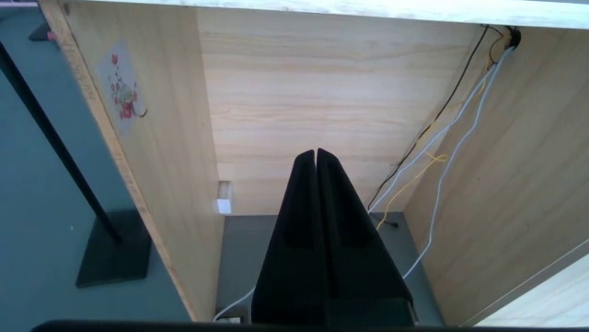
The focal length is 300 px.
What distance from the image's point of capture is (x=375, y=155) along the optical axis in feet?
3.331

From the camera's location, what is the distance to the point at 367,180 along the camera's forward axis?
110.4cm

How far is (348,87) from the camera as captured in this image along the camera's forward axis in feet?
2.694

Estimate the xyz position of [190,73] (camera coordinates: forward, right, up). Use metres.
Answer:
(0.612, -0.199, 0.202)

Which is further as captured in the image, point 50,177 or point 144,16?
point 50,177

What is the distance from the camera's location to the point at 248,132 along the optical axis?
0.893 meters

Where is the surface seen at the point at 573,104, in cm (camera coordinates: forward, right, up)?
(61.0, 55.1, 14.0)

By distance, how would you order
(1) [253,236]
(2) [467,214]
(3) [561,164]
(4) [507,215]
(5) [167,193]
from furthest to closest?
(1) [253,236]
(2) [467,214]
(4) [507,215]
(3) [561,164]
(5) [167,193]

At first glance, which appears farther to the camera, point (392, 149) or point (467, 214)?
point (392, 149)

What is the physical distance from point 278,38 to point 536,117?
1.960 feet

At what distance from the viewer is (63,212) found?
105.9 centimetres

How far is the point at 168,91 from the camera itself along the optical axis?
0.473 m

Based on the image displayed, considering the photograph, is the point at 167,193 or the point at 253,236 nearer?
the point at 167,193

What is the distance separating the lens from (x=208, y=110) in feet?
2.625

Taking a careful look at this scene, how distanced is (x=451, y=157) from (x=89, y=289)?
115.0 cm

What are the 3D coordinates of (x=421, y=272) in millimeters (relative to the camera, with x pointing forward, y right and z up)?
(1087, 450, -337)

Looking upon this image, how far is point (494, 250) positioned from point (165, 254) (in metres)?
0.779

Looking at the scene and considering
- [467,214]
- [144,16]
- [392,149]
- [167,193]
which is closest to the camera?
[144,16]

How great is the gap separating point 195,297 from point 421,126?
77.7cm

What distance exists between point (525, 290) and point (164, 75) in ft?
2.844

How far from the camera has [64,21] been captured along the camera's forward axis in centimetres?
24.1

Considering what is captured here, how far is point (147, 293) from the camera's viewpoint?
3.081 feet

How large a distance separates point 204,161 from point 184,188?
0.200m
